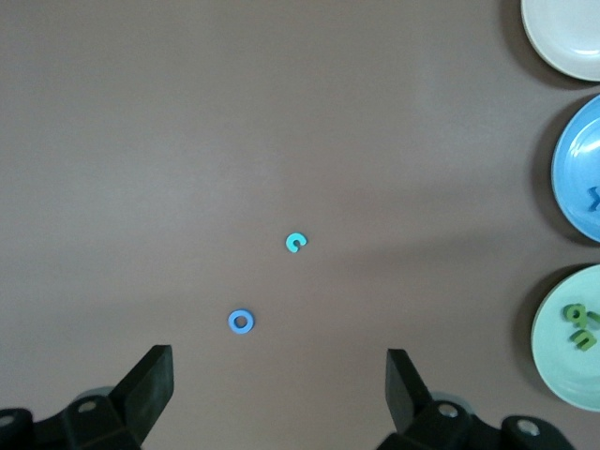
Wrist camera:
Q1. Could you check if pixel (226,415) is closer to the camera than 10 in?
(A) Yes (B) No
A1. B

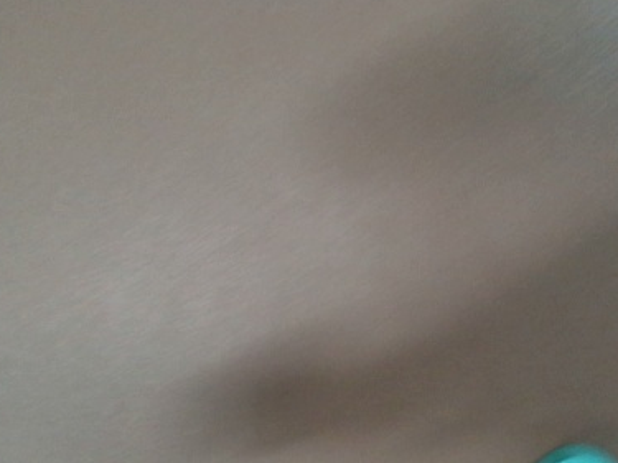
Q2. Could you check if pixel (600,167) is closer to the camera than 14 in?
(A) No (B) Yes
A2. B

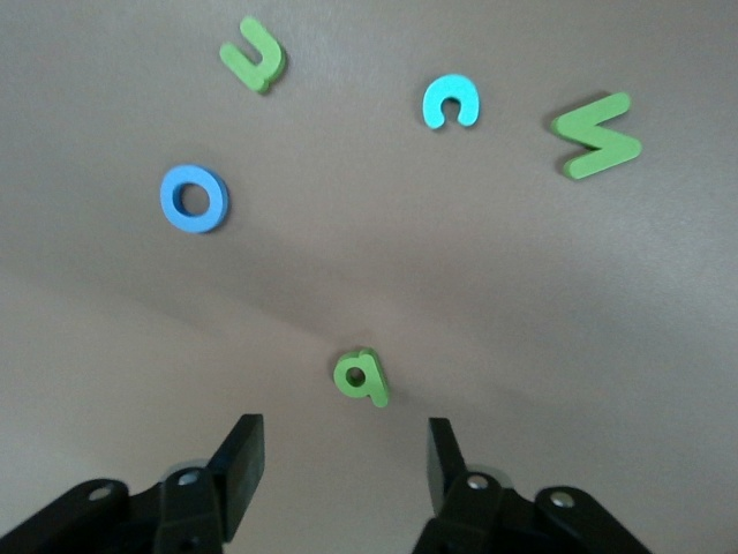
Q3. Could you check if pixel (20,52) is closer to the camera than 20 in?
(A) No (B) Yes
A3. B

